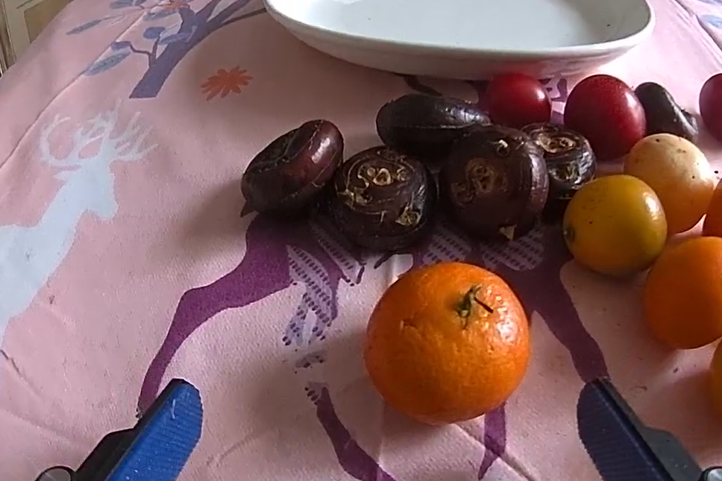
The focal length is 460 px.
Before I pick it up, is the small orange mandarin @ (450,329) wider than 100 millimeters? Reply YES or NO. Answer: NO.
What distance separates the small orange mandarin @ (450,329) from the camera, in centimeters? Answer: Around 10.8 centimeters.
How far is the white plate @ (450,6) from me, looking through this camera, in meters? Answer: Approximately 0.287 meters.
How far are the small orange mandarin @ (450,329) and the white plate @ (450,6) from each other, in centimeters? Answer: Looks like 26.5 centimeters.
